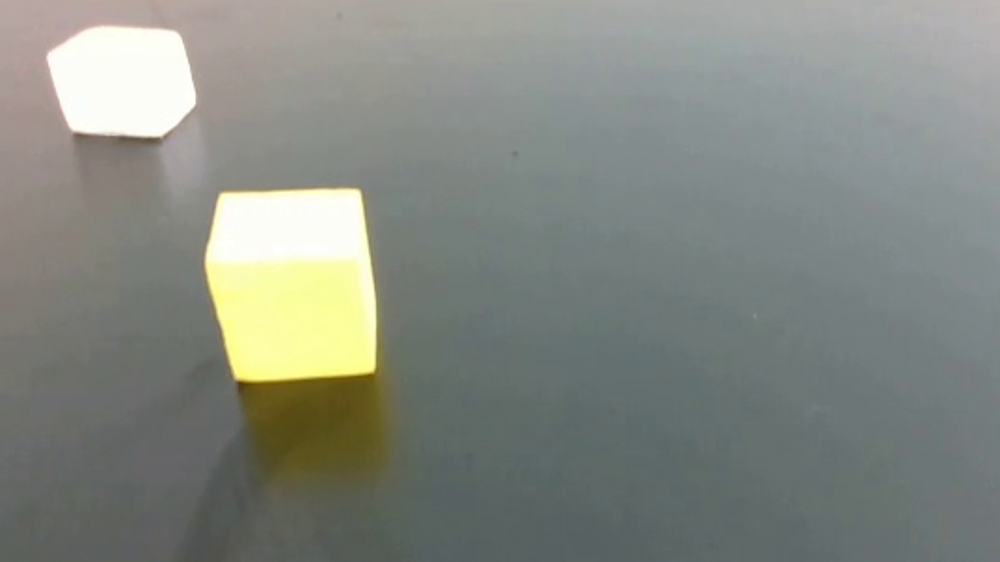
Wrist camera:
Width-wise, the yellow cube at (291, 285) comes in at 35 mm.
Out of the white cube at (123, 80) and the yellow cube at (291, 285), the one further from the camera is the white cube.
Going straight from the white cube at (123, 80) to the yellow cube at (291, 285) covers 146 mm.
